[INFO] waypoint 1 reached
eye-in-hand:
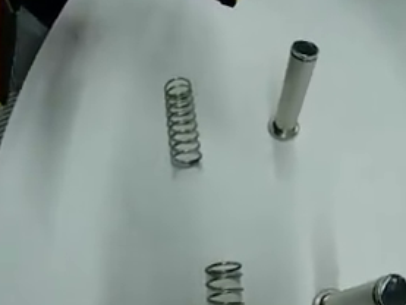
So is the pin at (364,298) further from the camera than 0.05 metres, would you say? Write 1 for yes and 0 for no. 1
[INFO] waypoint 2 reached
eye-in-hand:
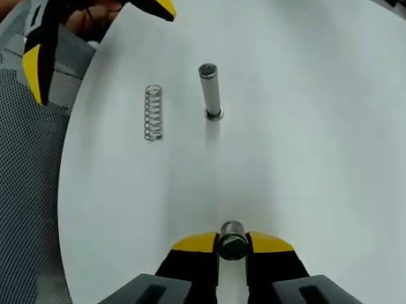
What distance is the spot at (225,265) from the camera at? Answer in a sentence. The camera is separated from the spot at (225,265) by 0.119 metres.
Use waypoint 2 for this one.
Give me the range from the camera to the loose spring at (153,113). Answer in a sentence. From where the picture was taken, the loose spring at (153,113) is about 0.165 metres away.
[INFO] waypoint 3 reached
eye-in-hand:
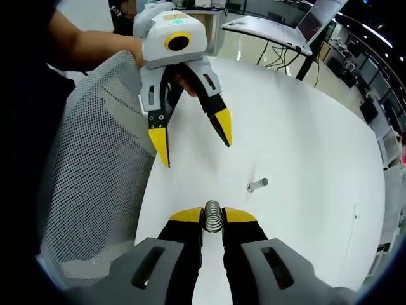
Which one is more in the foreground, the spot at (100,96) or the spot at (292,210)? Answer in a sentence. For the spot at (100,96) versus the spot at (292,210), closer to the camera is the spot at (100,96).
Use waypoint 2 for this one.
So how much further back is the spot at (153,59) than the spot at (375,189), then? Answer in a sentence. The depth of the spot at (153,59) exceeds that of the spot at (375,189) by 0.073 metres.
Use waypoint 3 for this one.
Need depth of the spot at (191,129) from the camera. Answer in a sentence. The spot at (191,129) sits 0.263 metres from the camera.
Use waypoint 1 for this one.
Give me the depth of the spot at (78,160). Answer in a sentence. The estimated depth of the spot at (78,160) from the camera is 0.163 metres.
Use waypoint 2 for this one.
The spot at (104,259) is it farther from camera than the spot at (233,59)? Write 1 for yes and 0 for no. 0
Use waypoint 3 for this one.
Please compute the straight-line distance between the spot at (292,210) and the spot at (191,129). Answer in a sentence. A string stretched from the spot at (292,210) to the spot at (191,129) would measure 0.255 metres.
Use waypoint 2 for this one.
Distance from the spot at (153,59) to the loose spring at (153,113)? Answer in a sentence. The distance separating the loose spring at (153,113) and the spot at (153,59) is roughly 0.074 metres.
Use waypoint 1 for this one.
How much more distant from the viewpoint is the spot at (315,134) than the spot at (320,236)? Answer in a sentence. Seen from the camera, the spot at (315,134) lies further off than the spot at (320,236) by about 0.031 metres.
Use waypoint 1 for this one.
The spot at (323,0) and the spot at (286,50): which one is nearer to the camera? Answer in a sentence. Of the spot at (323,0) and the spot at (286,50), the one in front from the camera's view is the spot at (286,50).
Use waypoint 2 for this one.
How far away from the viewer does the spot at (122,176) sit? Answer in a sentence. Looking through the camera, the spot at (122,176) is about 0.151 metres away.
